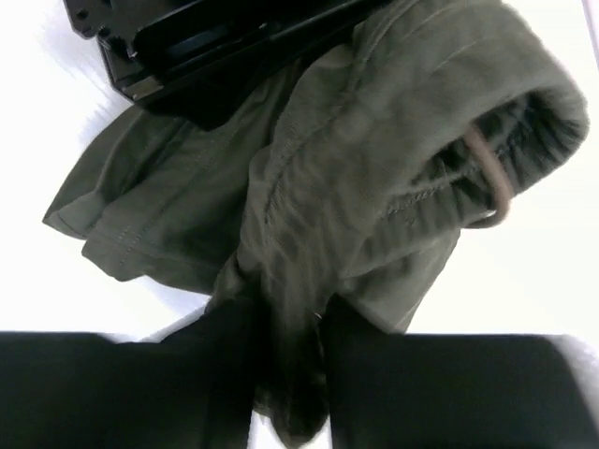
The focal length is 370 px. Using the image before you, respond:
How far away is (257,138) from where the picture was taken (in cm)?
17.7

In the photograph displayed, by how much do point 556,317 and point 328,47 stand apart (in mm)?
459

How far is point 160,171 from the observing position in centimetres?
17.4

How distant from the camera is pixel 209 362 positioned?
0.207 ft

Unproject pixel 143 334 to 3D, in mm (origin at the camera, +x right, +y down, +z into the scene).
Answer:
(-98, 67, 218)

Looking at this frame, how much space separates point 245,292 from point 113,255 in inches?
3.77

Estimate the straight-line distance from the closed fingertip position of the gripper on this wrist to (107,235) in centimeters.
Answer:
8.9

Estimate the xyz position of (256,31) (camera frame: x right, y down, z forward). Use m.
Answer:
(-0.015, -0.056, 0.108)

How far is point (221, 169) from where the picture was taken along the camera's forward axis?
6.95 inches

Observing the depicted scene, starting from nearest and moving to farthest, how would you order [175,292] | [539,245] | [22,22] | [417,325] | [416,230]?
1. [416,230]
2. [22,22]
3. [175,292]
4. [417,325]
5. [539,245]

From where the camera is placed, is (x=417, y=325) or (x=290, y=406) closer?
(x=290, y=406)

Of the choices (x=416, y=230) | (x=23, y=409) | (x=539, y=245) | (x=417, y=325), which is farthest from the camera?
(x=539, y=245)

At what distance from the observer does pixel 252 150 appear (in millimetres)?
178

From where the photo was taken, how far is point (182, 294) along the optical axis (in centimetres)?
22.2

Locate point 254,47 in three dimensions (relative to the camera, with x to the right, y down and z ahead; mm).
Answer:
(-16, -53, 111)

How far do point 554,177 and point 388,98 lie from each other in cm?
34.0

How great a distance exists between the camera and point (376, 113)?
0.346 feet

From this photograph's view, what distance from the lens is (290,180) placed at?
0.372 ft

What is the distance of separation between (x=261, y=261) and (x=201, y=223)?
0.070 metres

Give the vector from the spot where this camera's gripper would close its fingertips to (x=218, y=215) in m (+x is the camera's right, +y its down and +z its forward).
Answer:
(-0.039, -0.022, 0.034)

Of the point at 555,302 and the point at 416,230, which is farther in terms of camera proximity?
the point at 555,302

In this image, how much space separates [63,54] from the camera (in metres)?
0.169

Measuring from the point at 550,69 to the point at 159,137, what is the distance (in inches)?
6.03

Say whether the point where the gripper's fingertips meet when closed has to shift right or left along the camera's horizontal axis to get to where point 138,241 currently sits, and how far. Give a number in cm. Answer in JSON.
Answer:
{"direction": "left", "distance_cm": 7.3}

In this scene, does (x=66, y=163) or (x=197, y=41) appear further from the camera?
(x=66, y=163)

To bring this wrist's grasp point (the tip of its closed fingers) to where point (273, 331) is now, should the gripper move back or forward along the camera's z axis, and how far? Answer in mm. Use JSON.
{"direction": "back", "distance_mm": 38}

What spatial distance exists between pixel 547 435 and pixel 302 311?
0.081 m
